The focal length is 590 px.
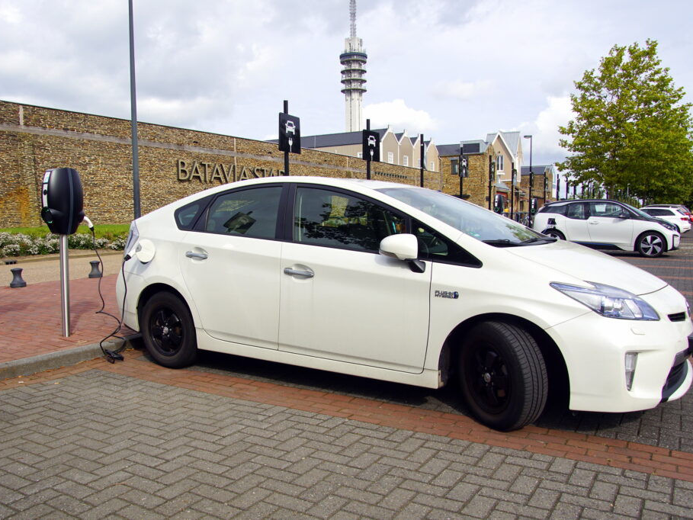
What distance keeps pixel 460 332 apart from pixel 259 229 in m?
1.87

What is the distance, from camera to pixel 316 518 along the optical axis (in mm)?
2781

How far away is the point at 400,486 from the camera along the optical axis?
10.2 feet

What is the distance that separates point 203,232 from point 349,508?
2.98 meters

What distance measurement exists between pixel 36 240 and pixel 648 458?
17022 mm

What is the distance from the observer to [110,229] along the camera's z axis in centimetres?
2058

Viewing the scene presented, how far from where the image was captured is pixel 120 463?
3407 millimetres

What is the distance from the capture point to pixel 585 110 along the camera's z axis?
31762mm

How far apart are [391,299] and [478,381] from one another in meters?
0.80

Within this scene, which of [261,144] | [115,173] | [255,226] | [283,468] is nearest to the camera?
[283,468]

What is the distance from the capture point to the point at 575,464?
11.0 feet

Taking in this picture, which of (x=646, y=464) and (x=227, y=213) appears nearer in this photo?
(x=646, y=464)

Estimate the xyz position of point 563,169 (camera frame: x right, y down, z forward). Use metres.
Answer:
(13.05, -5.44, 35.42)

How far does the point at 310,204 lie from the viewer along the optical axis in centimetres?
469

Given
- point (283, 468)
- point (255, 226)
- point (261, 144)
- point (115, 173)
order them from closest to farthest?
1. point (283, 468)
2. point (255, 226)
3. point (115, 173)
4. point (261, 144)

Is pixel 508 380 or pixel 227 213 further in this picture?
pixel 227 213

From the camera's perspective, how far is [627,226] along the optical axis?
17.1 m

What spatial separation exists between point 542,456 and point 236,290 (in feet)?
8.54

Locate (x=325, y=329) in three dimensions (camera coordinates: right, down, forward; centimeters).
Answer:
(-16, 51, 438)

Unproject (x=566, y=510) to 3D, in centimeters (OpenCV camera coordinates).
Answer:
(106, 121, 284)

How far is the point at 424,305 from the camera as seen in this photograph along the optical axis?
398cm

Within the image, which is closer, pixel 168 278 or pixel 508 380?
pixel 508 380

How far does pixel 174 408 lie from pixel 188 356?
897mm
